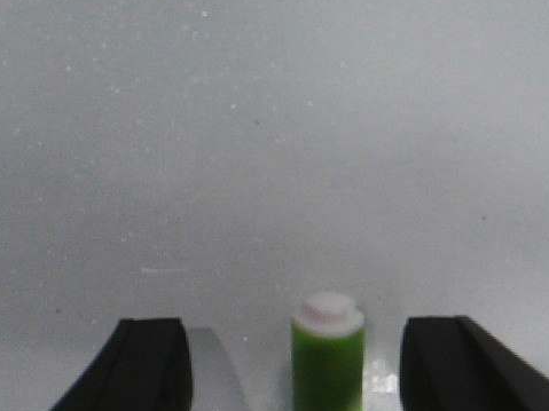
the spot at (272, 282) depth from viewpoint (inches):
5
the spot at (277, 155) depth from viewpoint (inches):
5
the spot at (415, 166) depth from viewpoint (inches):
5
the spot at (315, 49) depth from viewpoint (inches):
5
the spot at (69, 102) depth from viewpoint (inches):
5
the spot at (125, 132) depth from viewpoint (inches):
5
